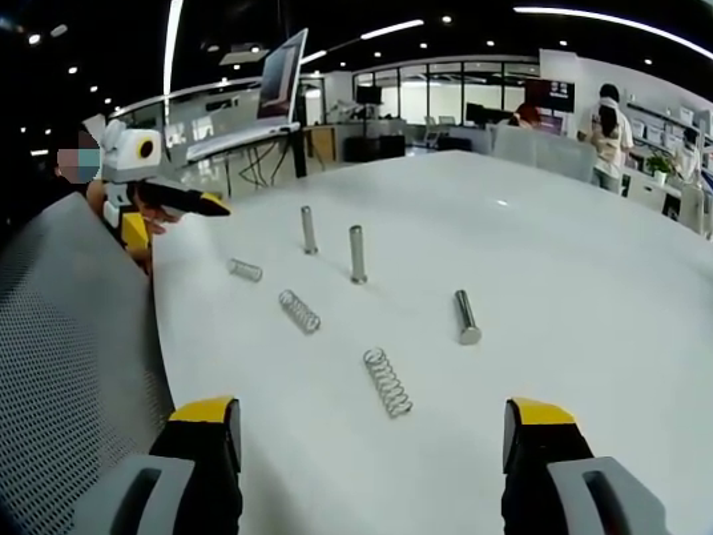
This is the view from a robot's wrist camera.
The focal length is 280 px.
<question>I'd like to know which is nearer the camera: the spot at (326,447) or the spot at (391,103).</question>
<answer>the spot at (326,447)</answer>
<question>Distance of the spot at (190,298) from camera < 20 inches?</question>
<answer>yes</answer>
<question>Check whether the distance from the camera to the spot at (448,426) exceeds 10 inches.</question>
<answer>no</answer>
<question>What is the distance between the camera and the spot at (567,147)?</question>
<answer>31.7 inches</answer>
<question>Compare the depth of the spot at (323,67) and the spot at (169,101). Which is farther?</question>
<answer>the spot at (323,67)</answer>
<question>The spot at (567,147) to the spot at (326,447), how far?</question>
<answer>48.2 inches</answer>
